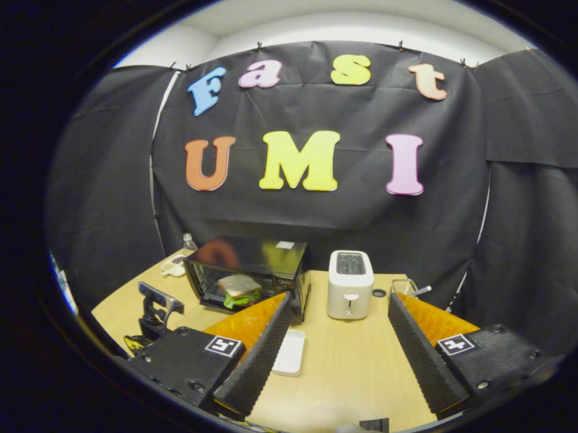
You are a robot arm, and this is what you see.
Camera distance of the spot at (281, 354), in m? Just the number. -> 0.360
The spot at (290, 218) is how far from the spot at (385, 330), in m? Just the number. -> 0.629
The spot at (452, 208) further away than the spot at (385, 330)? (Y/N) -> Y
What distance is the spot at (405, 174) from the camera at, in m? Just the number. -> 0.705
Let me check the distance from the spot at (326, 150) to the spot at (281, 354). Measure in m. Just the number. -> 0.847
